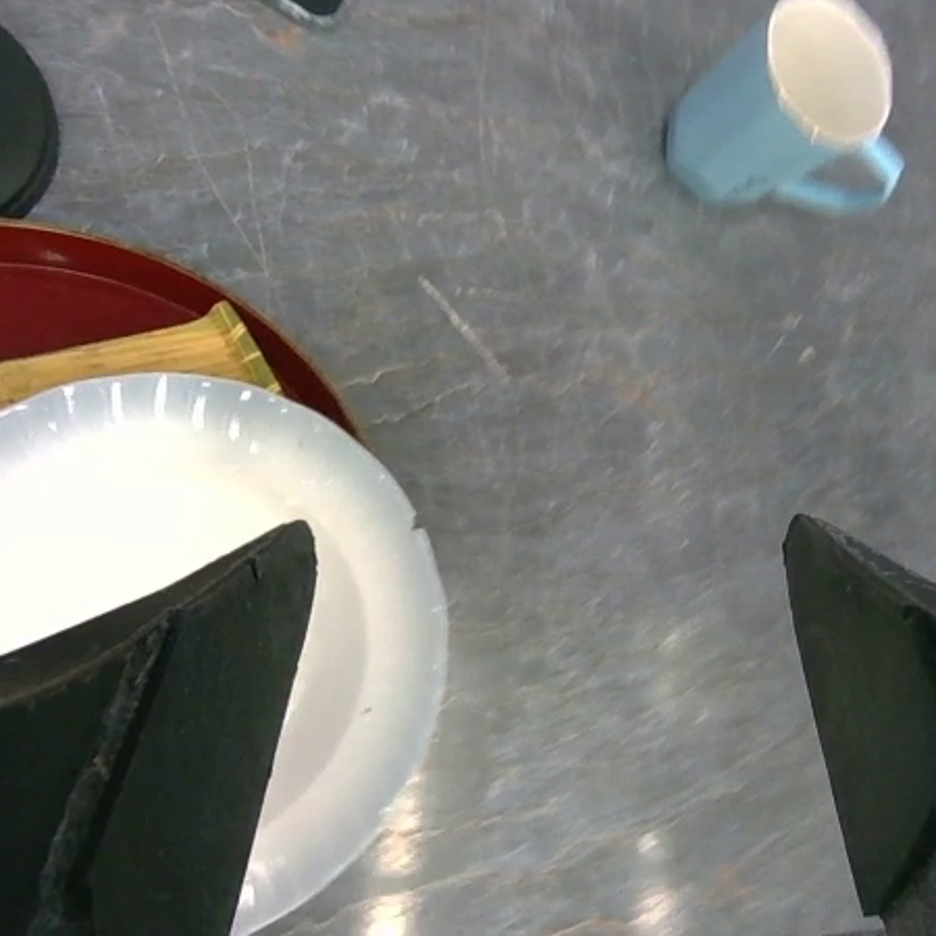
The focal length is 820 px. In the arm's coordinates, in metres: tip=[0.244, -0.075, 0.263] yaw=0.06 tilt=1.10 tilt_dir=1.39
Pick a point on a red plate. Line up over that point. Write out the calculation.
Red plate: at (7, 302)
Spot straight below the gripper: (345, 560)
Error right in the picture ≈ -0.134 m
Error up in the picture ≈ 0.104 m
Picture right, in the arm's axes = (cos(yaw), sin(yaw)) = (cos(0.06), sin(0.06)) = (0.998, 0.060)
Picture up, in the arm's axes = (-sin(yaw), cos(yaw)) = (-0.060, 0.998)
Move = error right × picture right + error up × picture up = -0.134 × (0.998, 0.060) + 0.104 × (-0.060, 0.998) = (-0.140, 0.096) m
Goal = tip + move = (0.244, -0.075) + (-0.140, 0.096) = (0.104, 0.021) m
Length of the move = √((-0.140)² + 0.096²) = 0.170 m
Lined up before moving (within 0.02 m)? 0.170 ≥ 0.02, so no
